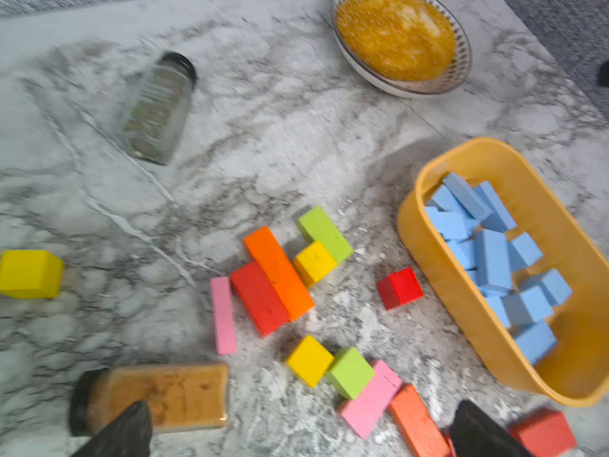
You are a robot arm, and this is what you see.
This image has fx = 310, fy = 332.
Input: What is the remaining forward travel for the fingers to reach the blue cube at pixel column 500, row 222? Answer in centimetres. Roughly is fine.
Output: 27 cm along the approach axis.
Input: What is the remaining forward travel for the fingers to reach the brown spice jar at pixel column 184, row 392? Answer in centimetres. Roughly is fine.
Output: 9 cm along the approach axis.
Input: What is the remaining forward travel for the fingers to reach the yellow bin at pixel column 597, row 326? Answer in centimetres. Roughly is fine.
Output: 18 cm along the approach axis.
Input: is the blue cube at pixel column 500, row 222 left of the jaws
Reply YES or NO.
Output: NO
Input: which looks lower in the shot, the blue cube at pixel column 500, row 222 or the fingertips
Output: The fingertips are lower in the shot.
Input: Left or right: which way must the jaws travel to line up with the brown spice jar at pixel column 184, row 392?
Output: The brown spice jar at pixel column 184, row 392? left.
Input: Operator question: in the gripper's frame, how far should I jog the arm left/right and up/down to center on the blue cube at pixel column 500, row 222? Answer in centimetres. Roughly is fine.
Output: In gripper coordinates, pointing the fingers straight at the blue cube at pixel column 500, row 222 calls for a shift of 24 cm to the right and 5 cm down.
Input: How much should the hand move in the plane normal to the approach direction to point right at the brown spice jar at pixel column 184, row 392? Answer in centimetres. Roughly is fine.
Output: Move 8 cm to the left and 10 cm down.
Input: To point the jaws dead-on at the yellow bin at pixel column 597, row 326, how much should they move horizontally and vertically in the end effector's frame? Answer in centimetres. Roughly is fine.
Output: In the gripper's own frame, pointing the fingers straight at the yellow bin at pixel column 597, row 326 calls for a shift of 30 cm to the right and 12 cm down.
